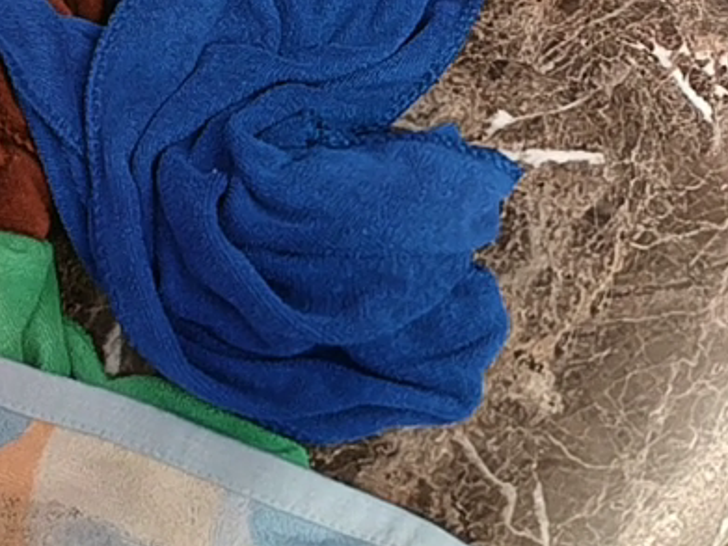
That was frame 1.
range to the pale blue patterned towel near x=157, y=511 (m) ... 0.189
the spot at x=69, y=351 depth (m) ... 0.203
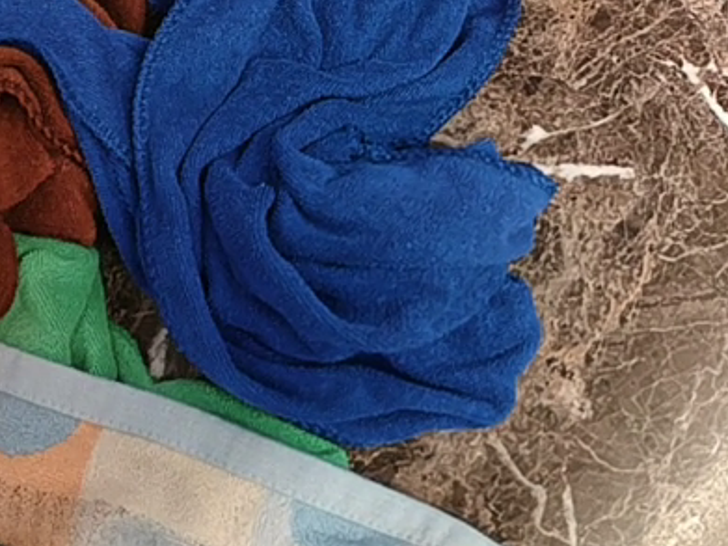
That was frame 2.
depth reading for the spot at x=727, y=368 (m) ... 0.216
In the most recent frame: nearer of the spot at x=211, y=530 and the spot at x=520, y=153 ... spot at x=211, y=530
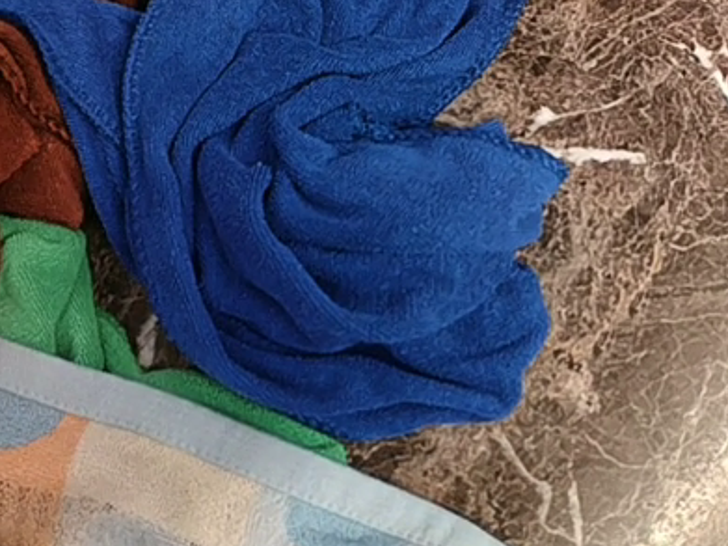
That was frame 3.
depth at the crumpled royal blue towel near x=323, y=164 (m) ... 0.181
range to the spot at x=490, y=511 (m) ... 0.205
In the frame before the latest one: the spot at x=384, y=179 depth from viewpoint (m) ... 0.194
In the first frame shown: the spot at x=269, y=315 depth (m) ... 0.170
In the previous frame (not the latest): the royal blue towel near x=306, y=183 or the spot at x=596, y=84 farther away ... spot at x=596, y=84
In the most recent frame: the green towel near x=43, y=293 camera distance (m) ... 0.187
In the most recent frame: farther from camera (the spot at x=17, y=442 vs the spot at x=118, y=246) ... spot at x=118, y=246
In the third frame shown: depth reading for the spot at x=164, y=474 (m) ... 0.186
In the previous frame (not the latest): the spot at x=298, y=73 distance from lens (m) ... 0.213
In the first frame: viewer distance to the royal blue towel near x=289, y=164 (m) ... 0.185
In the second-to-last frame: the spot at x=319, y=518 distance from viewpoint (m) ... 0.201
